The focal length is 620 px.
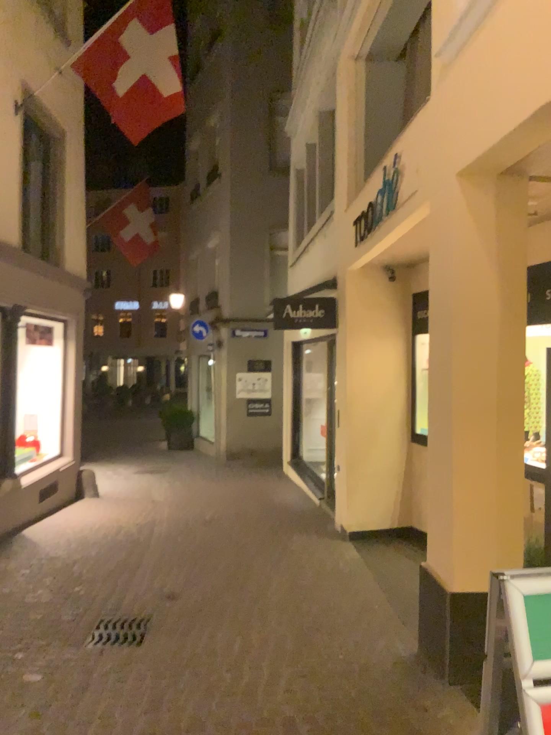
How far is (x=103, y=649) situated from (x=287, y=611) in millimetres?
1272

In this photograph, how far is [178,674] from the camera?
342 cm

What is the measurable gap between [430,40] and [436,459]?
97.8 inches

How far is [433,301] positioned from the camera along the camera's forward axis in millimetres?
3332

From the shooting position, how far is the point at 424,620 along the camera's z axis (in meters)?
3.60

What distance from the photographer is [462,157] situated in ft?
9.94

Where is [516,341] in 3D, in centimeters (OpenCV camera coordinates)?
(128, -9, 326)

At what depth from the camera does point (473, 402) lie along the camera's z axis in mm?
3287

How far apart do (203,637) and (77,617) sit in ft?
3.40

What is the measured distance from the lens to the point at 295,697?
3094 millimetres

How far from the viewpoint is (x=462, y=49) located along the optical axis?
3.14 meters

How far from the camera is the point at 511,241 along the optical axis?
3260mm

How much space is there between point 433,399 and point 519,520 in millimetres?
795

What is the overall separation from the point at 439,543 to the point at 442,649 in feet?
1.90

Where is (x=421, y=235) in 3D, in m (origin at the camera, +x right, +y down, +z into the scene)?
(0.97, -0.81, 4.05)

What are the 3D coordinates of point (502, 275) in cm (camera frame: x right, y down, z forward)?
(121, -44, 326)

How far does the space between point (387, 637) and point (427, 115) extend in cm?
324

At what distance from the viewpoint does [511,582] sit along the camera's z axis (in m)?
1.21
